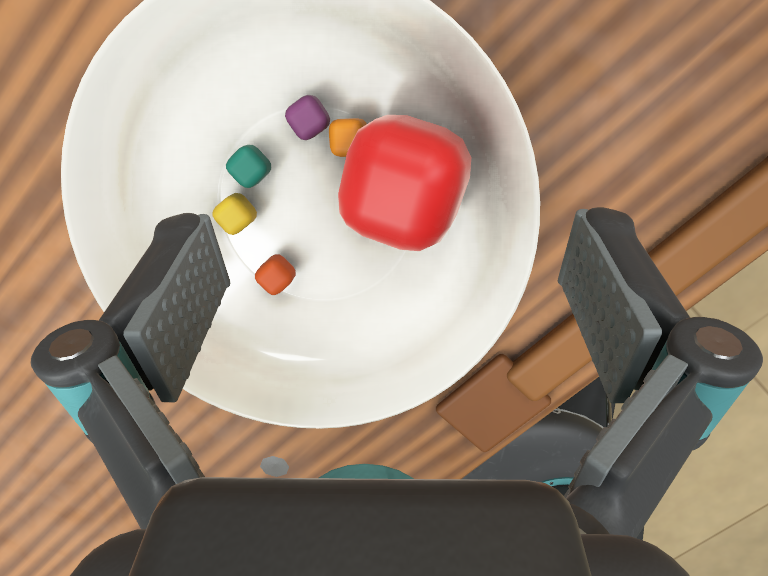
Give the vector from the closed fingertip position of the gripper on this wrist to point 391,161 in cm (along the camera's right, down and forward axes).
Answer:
(0.1, -4.0, 6.3)

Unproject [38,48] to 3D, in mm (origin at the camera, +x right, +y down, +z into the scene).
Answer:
(-179, -124, 252)

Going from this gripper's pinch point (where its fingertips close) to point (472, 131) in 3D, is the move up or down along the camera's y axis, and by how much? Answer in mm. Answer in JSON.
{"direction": "up", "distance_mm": 64}

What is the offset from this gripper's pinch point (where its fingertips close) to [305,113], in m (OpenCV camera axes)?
(-0.040, -0.072, 0.096)

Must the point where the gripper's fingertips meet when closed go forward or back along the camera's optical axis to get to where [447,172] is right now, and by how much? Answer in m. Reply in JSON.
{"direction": "forward", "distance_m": 0.063}

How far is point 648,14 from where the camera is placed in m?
0.237

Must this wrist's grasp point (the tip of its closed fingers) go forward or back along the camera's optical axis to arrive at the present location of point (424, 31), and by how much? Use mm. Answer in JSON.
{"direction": "forward", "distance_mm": 68}

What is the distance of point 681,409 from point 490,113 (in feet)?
0.541

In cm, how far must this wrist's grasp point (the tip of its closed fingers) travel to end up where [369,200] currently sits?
7.6

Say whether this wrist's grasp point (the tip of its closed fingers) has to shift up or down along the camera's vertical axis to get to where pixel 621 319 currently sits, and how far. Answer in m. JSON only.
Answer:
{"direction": "down", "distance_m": 0.018}

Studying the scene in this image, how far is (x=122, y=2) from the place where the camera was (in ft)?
0.796

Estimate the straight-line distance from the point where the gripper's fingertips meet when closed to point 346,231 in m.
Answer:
0.141

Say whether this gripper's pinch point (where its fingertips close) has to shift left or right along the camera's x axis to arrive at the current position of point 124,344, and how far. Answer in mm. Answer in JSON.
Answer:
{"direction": "left", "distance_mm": 58}

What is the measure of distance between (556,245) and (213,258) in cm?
21.0

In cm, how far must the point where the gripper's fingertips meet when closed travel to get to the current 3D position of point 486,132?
11.9

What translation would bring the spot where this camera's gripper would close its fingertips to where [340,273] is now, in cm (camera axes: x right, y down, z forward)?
(-2.7, 0.3, 14.7)

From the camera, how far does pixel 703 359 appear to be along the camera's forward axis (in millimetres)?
86

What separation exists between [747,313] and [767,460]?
441 mm

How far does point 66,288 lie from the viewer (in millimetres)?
301

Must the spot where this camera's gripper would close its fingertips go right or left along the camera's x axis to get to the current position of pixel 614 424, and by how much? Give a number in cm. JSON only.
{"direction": "right", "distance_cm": 3.5}
